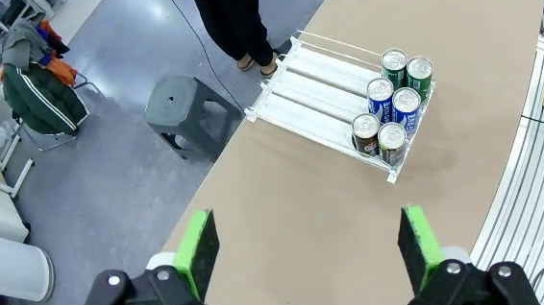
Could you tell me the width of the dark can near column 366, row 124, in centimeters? 4.4 cm
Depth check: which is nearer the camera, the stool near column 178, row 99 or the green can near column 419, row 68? the green can
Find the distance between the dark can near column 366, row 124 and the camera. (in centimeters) 63.2 cm
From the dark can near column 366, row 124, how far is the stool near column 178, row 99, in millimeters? 1124 mm
